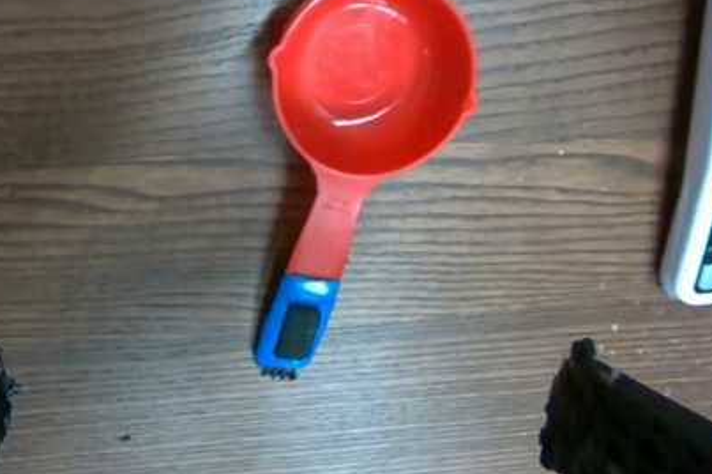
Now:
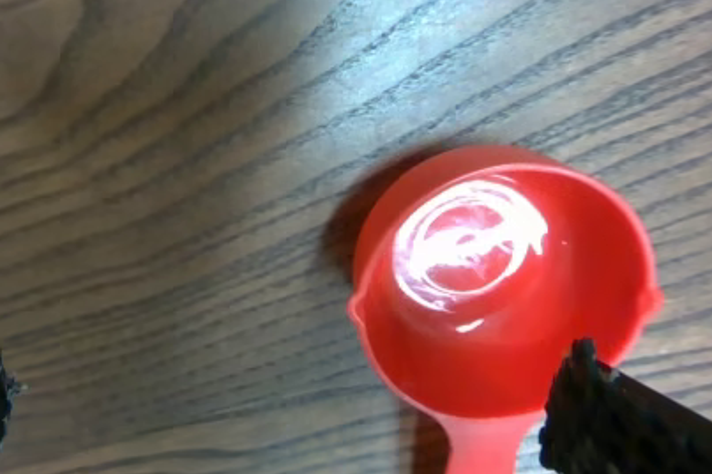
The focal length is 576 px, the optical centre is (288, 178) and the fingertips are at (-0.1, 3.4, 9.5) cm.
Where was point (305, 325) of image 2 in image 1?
[225, 100]
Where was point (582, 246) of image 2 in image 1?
[435, 54]
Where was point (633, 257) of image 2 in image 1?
[465, 63]
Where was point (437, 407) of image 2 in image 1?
[315, 157]
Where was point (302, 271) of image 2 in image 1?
[234, 56]
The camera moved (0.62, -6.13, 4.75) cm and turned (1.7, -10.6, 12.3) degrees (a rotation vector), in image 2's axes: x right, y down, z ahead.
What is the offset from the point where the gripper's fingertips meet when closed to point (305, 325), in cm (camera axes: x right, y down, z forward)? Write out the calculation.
In image 1: (225, 100)
Lens distortion: small
With the camera's turn undone = (225, 100) rotated by (-1.7, 10.6, -12.3) degrees = (318, 121)
Shift in y = 121 - 325 = -204 px
Pixels from centre = 121 - 178 = -57 px
Depth = (focal length * move down - pixels from centre * move ahead) / shift = (576 * (-6.13) - (-57) * 4.75) / (-204) = (-3530.88 - (-270.75)) / (-204) = -3260.13 / (-204) = 16.0 cm
Right of the camera = (x - centre x) * depth / focal length = (305 - 288) * 16.0 / 576 = 0.5 cm
Down from the camera = (y - centre y) * depth / focal length = (325 - 178) * 16.0 / 576 = 4.1 cm
Offset = (right, down, depth) - fingertips = (0.5, 4.1, 16.0) - (-0.1, 3.4, 9.5) = (0.6, 0.7, 6.5) cm
Would closing now pinch that exact spot? no
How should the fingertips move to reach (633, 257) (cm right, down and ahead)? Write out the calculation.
In image 1: (465, 63)
Lens distortion: small
With the camera's turn undone = (465, 63) rotated by (-1.7, 10.6, -12.3) degrees = (558, 24)
Shift in y = 24 - 257 = -233 px
Pixels from centre = 24 - 178 = -154 px
Depth = (focal length * move down - pixels from centre * move ahead) / shift = (576 * (-6.13) - (-154) * 4.75) / (-233) = (-3530.88 - (-731.5)) / (-233) = -2799.38 / (-233) = 12.0 cm
Right of the camera = (x - centre x) * depth / focal length = (633 - 288) * 12.0 / 576 = 7.2 cm
Down from the camera = (y - centre y) * depth / focal length = (257 - 178) * 12.0 / 576 = 1.6 cm
Offset = (right, down, depth) - fingertips = (7.2, 1.6, 12.0) - (-0.1, 3.4, 9.5) = (7.3, -1.8, 2.5) cm
Would closing now pinch that exact spot? no
